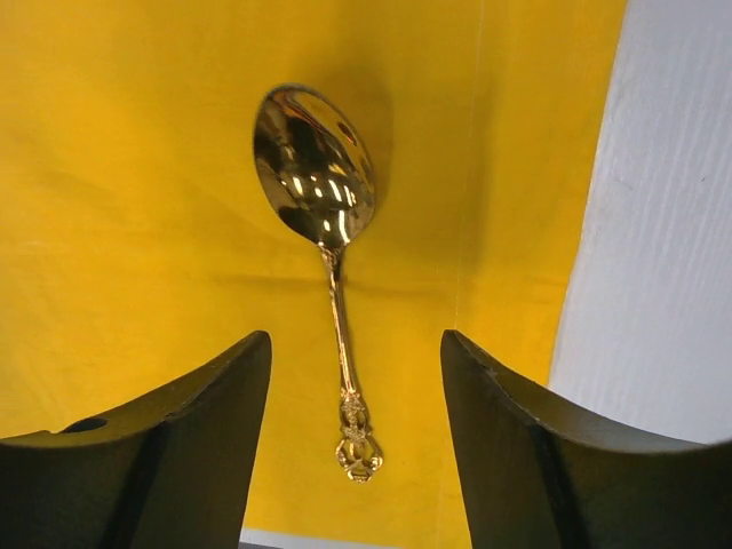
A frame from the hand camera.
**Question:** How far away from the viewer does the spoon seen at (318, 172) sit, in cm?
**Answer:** 14.6 centimeters.

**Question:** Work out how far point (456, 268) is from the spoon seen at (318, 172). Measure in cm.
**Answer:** 6.8 centimeters.

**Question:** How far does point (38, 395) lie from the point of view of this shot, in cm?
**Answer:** 25.8 centimeters.

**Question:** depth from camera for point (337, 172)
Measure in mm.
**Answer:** 146 millimeters.

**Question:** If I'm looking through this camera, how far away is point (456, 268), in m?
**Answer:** 0.177 meters.

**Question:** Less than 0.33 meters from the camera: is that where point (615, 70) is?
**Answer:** Yes.

